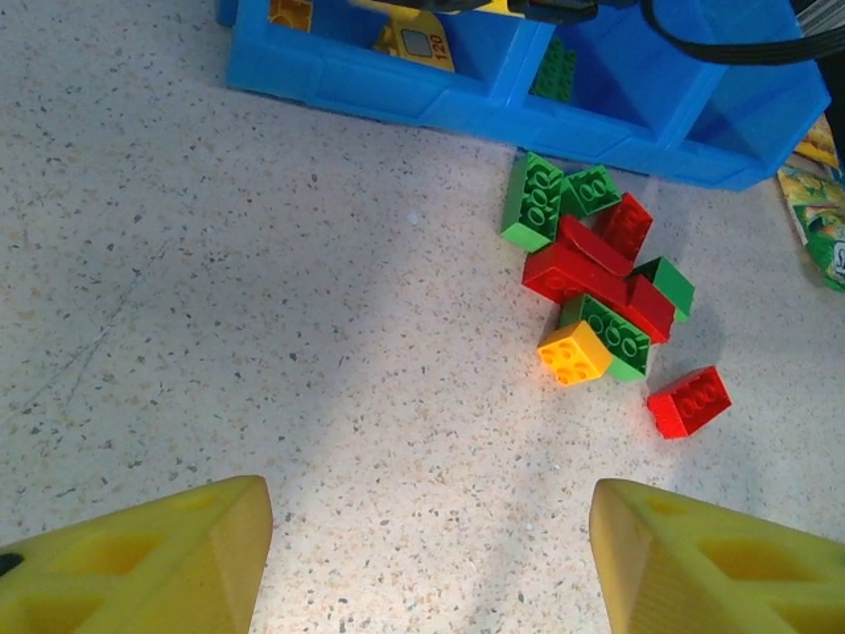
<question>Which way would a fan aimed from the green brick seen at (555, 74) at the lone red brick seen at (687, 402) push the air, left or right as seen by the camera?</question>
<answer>Right.</answer>
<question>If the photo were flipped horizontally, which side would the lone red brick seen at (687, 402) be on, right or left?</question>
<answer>Left.</answer>
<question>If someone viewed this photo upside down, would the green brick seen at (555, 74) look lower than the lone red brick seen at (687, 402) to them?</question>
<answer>Yes.</answer>
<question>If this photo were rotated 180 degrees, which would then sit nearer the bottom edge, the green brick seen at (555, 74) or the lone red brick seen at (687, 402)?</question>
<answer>The green brick.</answer>
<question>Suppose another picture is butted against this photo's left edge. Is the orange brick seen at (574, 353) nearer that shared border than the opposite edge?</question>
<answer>No.</answer>
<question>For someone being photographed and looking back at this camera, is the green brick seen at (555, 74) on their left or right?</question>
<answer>Left.</answer>
